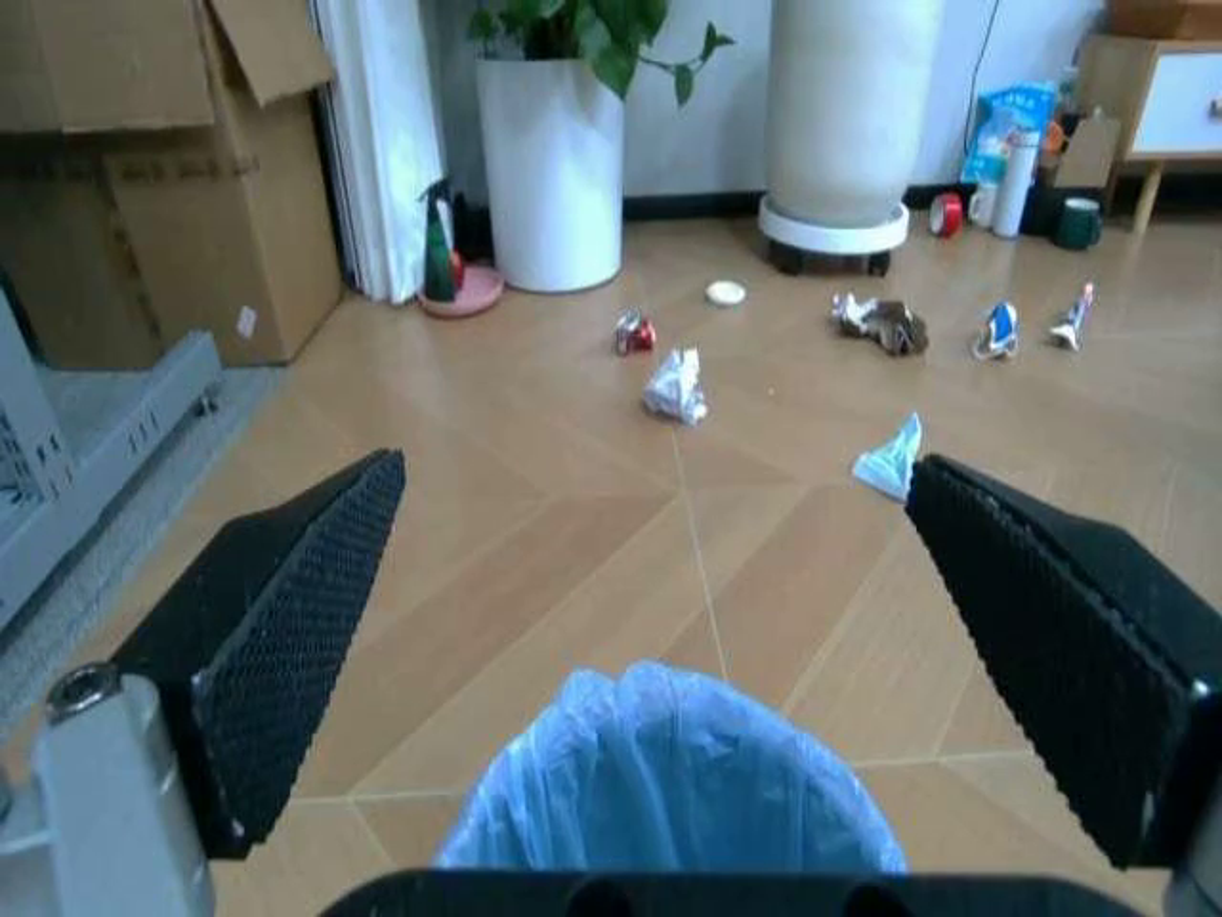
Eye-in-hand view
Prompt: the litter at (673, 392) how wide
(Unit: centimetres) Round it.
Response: 10 cm

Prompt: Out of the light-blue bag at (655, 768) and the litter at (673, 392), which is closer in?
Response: The light-blue bag

